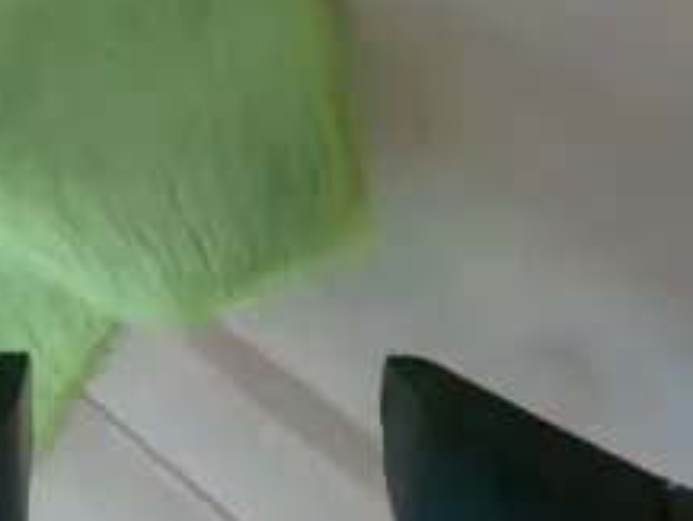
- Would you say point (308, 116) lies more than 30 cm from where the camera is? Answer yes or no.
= No.
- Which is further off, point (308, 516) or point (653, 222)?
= point (308, 516)
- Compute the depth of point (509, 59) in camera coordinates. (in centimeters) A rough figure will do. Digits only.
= 13
